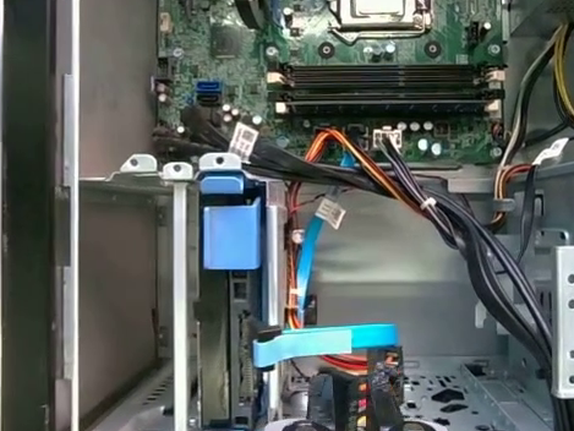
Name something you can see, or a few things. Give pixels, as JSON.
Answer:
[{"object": "blue data cable", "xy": [329, 341]}]

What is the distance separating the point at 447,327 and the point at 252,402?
193mm

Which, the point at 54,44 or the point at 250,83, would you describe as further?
the point at 250,83

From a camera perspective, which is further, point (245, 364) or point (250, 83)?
point (250, 83)

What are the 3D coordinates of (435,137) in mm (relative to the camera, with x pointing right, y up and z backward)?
(104, 54, -331)

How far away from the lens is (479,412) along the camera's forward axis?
27.4cm

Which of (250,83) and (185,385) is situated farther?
(250,83)

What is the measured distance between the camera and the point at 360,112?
32.3 cm

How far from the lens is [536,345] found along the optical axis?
0.218 meters

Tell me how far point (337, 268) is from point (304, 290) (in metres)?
0.072

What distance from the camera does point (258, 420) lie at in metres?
0.211

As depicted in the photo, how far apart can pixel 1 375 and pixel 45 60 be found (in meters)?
0.122

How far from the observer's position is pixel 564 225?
0.245 meters

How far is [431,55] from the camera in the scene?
332mm

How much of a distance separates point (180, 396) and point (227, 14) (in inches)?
10.17

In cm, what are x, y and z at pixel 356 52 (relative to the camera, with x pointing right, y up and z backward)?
(4.9, 11.5, -33.7)

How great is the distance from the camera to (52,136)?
19.3 centimetres

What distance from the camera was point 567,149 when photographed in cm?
32.5
